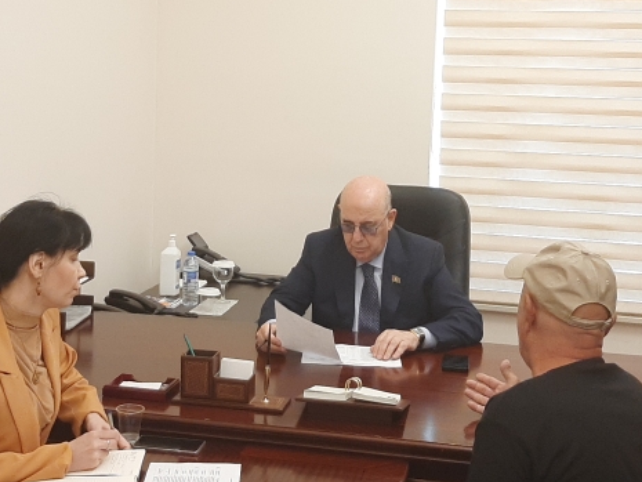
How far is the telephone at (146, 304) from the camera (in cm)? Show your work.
Edges: (106, 297), (197, 315)
True size across the view ≈ 34.1 cm
Size in pixels = √((197 − 106)² + (315 − 297)²) = 93 px
Focal length ≈ 1050 px
Distance = focal length × true size / size in pixels = 1050 × 34.1 / 93 = 385.0 cm
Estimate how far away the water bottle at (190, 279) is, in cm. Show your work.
Edges: (189, 250), (190, 307)
True size across the view ≈ 21.7 cm
Size in pixels = √((190 − 189)² + (307 − 250)²) = 57 px
Distance = focal length × true size / size in pixels = 1050 × 21.7 / 57 = 399.7 cm
